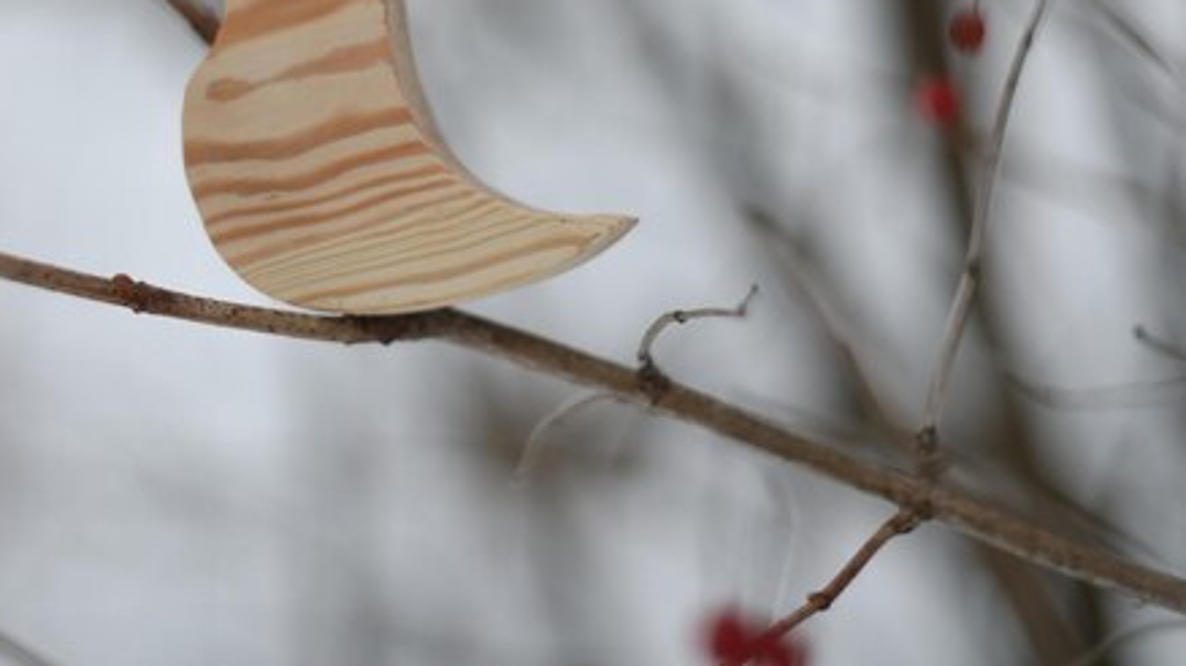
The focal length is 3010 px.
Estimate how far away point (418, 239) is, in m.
0.545
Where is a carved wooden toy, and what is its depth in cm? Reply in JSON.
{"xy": [347, 150], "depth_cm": 55.8}
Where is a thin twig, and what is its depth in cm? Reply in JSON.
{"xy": [1003, 115], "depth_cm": 55.9}
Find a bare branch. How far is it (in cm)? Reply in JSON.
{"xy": [846, 572], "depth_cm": 53.6}
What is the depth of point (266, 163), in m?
0.565
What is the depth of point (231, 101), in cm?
56.5
